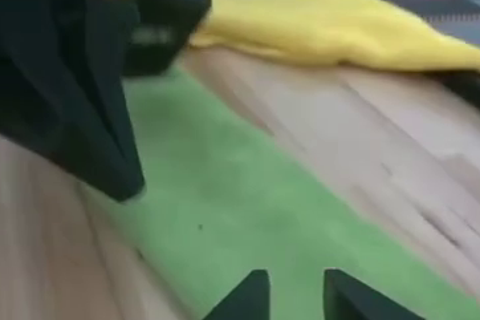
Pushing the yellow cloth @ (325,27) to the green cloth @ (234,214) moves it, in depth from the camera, closer
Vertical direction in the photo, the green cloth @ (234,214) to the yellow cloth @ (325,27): up.
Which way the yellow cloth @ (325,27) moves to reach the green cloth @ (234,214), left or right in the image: left.
